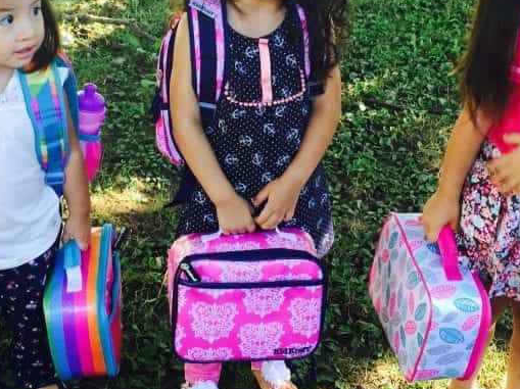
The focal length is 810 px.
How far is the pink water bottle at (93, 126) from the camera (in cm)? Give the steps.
Edge pixels: (90, 83), (90, 183)
Physical span ≈ 28.7 cm
Apparent span = 183 - 83 = 100 px
Depth = focal length × physical span / apparent span = 810 × 28.7 / 100 = 232.5 cm
